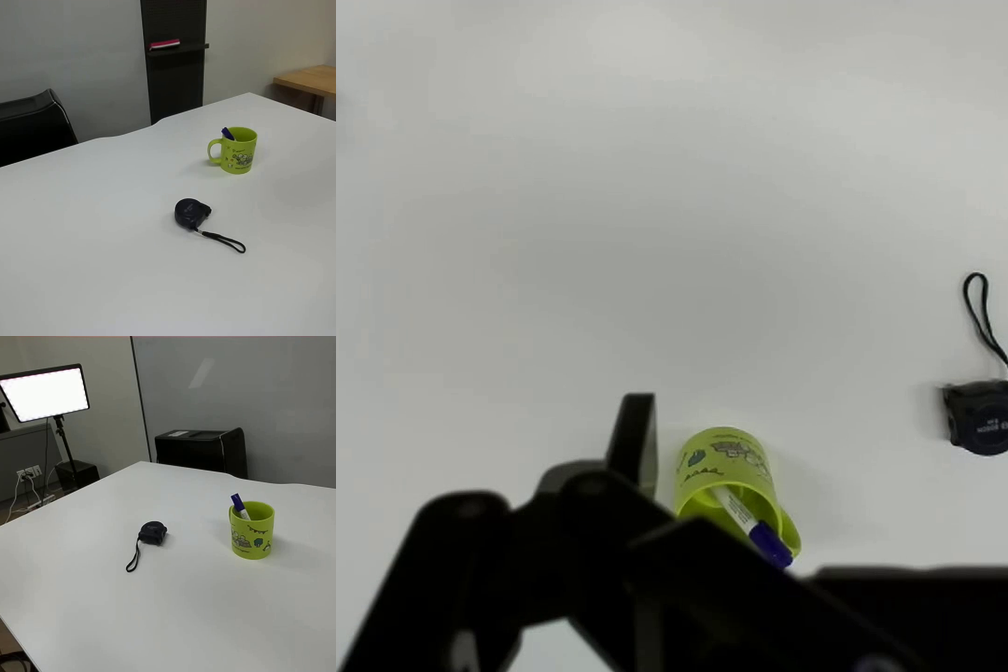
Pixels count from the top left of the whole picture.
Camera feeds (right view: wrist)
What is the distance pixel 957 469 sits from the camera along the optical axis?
0.615 meters

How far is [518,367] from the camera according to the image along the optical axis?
0.595 metres

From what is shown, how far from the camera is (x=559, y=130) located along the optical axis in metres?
0.533

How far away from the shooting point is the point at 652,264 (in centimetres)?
56.3

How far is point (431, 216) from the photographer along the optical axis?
0.559m

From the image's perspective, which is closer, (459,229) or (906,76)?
(906,76)

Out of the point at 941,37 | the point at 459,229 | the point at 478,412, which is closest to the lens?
the point at 941,37

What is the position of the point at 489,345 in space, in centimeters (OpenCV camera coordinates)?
(-15.3, 0.8, 59.0)

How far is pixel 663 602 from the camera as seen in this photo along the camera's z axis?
0.302 ft

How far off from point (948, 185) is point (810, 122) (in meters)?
0.123

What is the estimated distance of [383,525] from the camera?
0.650 metres

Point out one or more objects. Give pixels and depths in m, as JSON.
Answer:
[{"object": "mug", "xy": [724, 457], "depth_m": 0.555}]

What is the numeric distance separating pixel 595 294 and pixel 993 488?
1.330 ft

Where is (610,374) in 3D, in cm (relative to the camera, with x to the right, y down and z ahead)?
(-5.2, 3.3, 59.5)

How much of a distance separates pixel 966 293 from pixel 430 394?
465 mm

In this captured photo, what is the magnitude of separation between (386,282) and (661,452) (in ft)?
0.892

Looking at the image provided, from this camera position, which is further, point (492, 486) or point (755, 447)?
point (492, 486)

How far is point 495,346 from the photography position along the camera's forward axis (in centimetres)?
59.1
